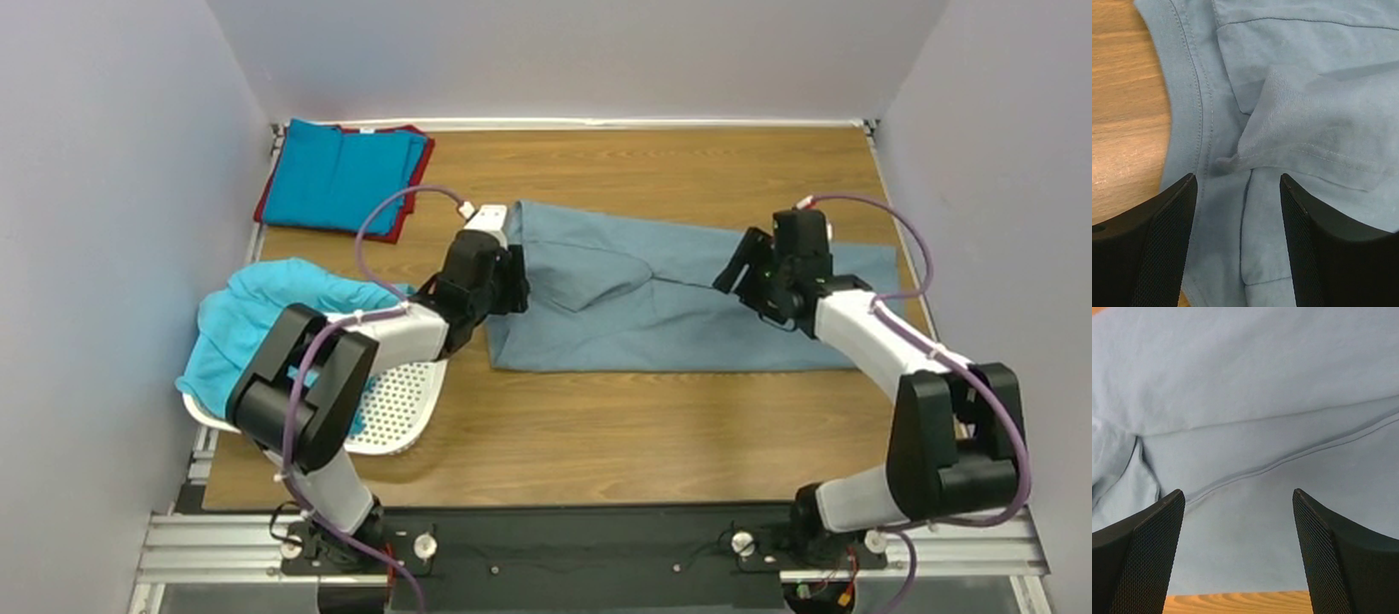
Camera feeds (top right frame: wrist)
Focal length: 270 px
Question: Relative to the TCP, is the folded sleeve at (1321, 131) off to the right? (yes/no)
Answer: Yes

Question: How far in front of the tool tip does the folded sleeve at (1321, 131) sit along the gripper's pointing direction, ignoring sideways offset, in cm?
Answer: Close to 2.8cm.

